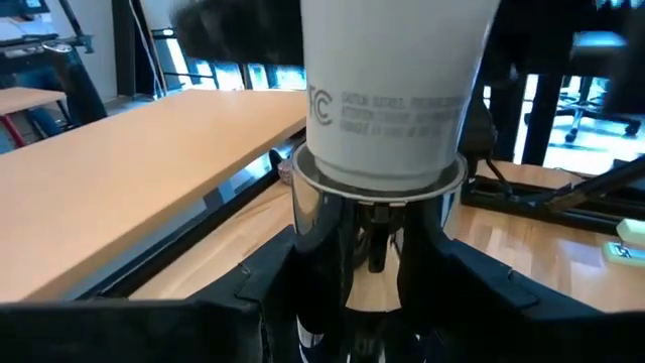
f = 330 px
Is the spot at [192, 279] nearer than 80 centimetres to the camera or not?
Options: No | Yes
Yes
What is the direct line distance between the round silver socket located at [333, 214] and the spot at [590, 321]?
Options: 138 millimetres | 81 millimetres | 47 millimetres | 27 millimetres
47 millimetres
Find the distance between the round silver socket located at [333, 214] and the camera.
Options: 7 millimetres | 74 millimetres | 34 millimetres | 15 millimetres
74 millimetres
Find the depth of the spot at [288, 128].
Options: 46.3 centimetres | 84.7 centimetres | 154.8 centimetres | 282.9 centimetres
84.7 centimetres
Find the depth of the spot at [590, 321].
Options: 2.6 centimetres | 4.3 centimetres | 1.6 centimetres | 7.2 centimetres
4.3 centimetres
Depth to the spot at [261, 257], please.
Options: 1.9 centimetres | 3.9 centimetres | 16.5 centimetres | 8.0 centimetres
8.0 centimetres
